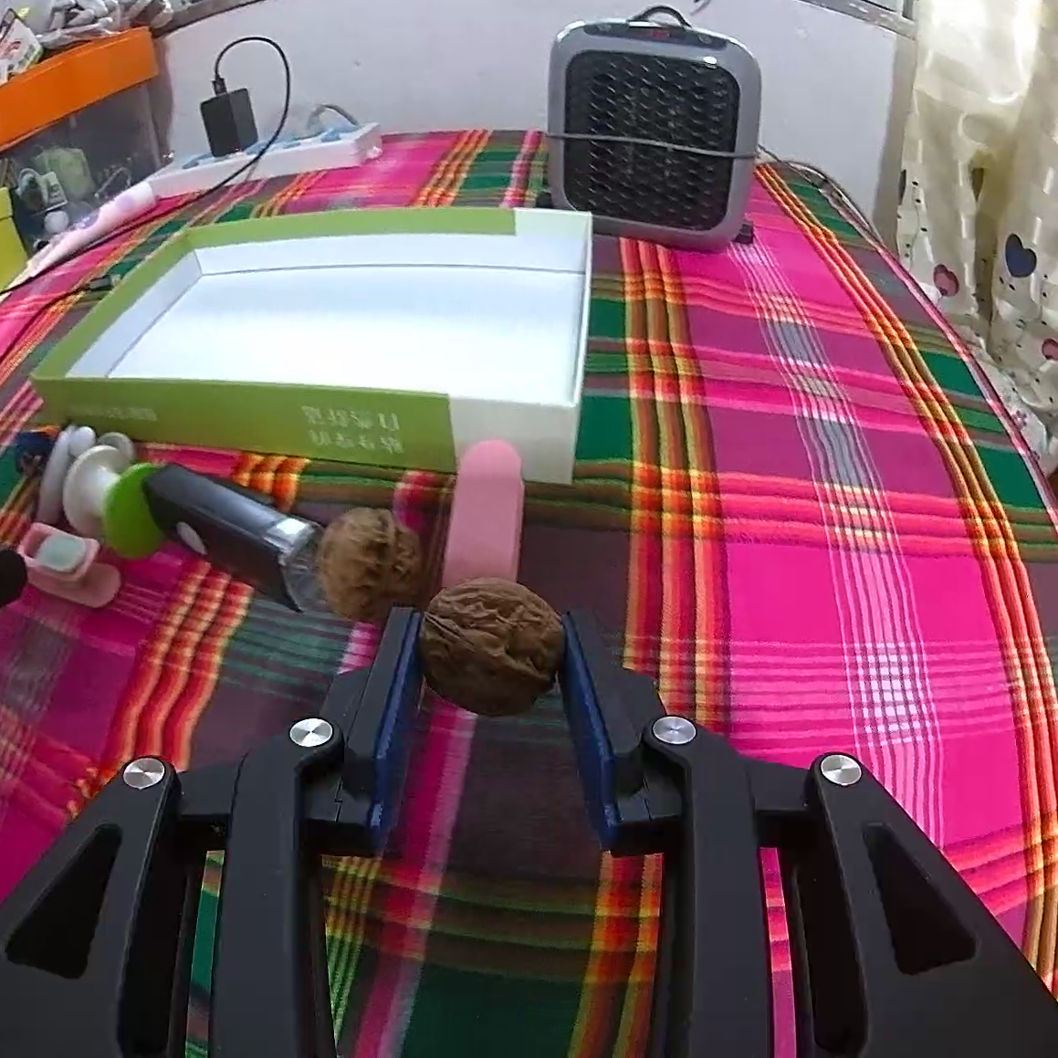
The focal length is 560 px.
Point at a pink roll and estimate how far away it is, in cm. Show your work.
Position in the image: (484, 511)
Opposite edges: (450, 512), (522, 518)
Size in pixels = √((522 − 450)² + (518 − 512)²) = 72 px
Real size ≈ 2.0 cm
Depth = focal length × real size / size in pixels = 560 × 2.0 / 72 = 15.6 cm
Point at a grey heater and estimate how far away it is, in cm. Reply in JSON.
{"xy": [648, 137], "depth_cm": 24.7}
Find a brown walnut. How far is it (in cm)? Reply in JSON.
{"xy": [492, 662], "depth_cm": 10.4}
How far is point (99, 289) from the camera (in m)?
0.32
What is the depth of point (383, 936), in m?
0.10
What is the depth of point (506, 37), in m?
0.47
